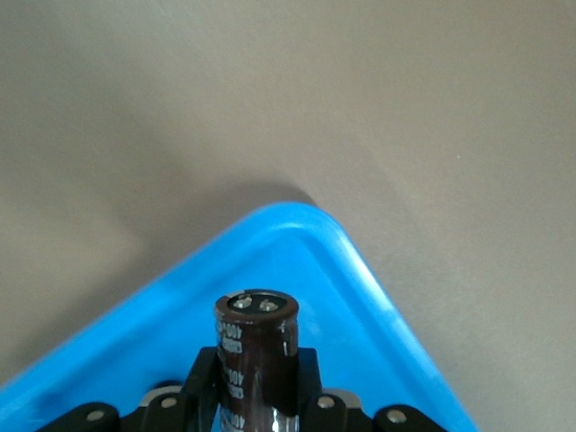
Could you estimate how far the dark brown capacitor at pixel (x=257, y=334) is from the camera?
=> 5.0 inches
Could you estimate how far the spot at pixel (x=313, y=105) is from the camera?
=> 9.4 inches
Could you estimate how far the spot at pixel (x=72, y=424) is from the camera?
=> 4.0 inches
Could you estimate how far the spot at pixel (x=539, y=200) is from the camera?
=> 10.1 inches
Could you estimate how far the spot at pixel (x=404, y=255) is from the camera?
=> 10.1 inches
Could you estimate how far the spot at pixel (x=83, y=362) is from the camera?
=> 8.8 inches
